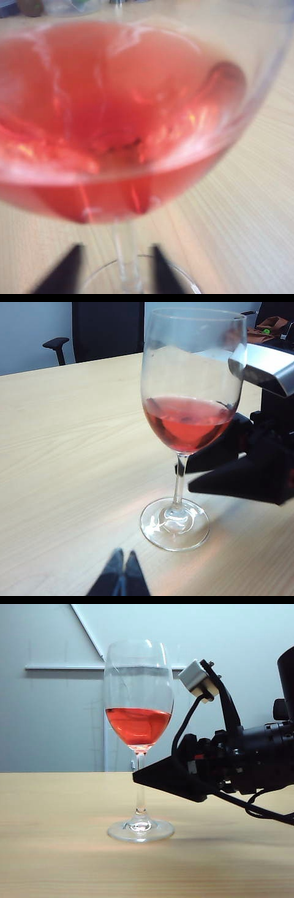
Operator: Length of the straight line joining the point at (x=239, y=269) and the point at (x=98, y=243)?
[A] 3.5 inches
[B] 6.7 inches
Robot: [A] 3.5 inches
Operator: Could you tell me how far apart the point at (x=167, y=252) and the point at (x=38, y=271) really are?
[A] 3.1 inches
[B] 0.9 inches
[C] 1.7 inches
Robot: [A] 3.1 inches
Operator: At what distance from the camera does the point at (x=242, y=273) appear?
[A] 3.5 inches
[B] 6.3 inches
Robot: [B] 6.3 inches
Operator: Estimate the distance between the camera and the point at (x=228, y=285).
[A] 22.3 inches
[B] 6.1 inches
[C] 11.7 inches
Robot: [B] 6.1 inches
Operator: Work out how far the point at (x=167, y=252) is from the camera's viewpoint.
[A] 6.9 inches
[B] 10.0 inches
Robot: [A] 6.9 inches
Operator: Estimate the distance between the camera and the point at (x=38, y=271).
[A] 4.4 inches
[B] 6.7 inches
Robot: [B] 6.7 inches
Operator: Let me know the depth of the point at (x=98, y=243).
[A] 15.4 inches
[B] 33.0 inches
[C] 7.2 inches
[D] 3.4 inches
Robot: [C] 7.2 inches
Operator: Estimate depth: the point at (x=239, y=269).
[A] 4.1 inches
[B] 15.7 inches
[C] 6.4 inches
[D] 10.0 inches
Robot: [C] 6.4 inches
